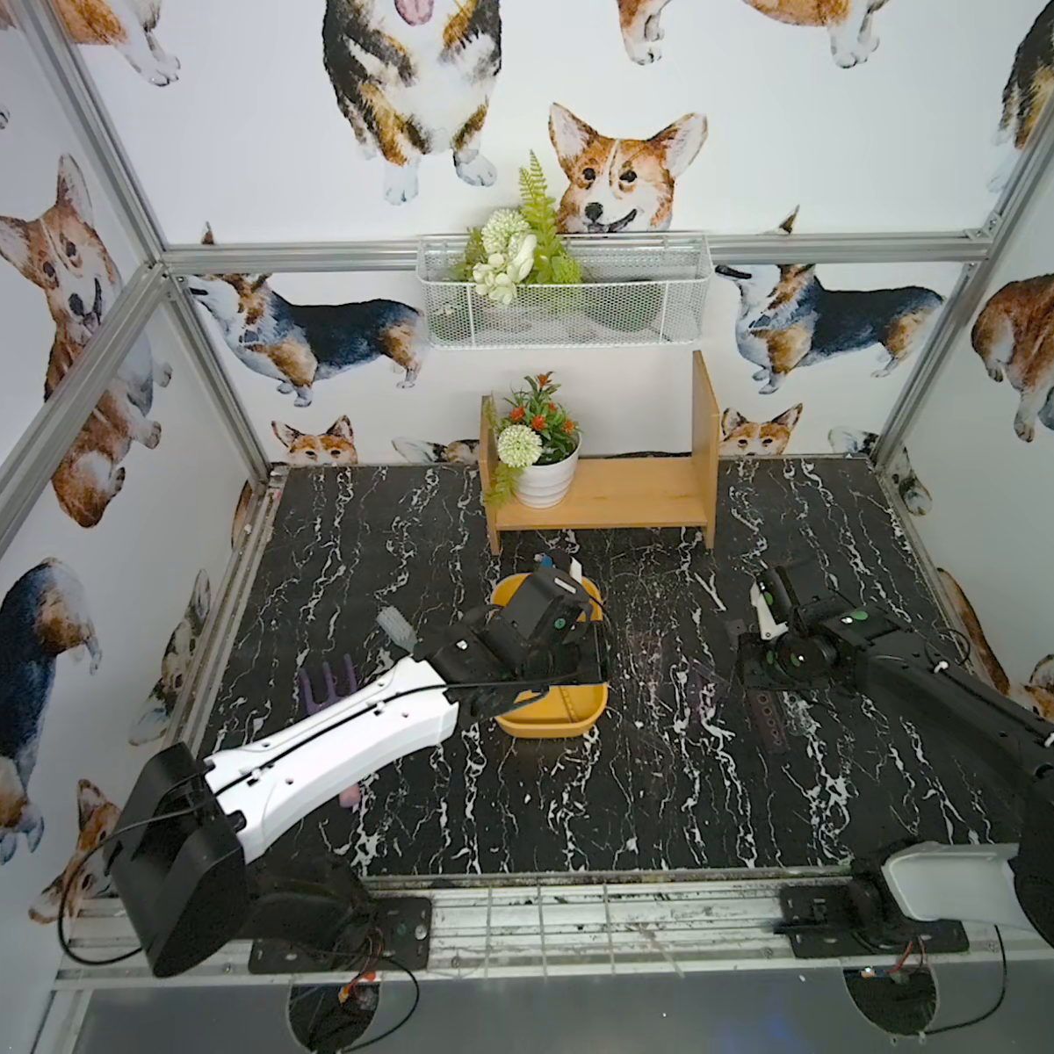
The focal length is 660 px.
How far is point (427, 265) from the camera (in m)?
0.938
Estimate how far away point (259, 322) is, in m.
1.037
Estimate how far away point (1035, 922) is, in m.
0.465
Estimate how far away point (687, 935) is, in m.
0.757
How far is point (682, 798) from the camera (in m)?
0.856
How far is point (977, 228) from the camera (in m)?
0.940
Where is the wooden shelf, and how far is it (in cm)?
(606, 494), 109.1 cm
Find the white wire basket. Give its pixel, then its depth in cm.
(482, 290), 84.4 cm
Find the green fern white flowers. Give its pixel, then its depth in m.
(508, 250), 0.807 m
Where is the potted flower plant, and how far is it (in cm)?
(537, 443), 94.9 cm
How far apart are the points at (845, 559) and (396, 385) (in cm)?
81.9
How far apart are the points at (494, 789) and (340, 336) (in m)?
0.733
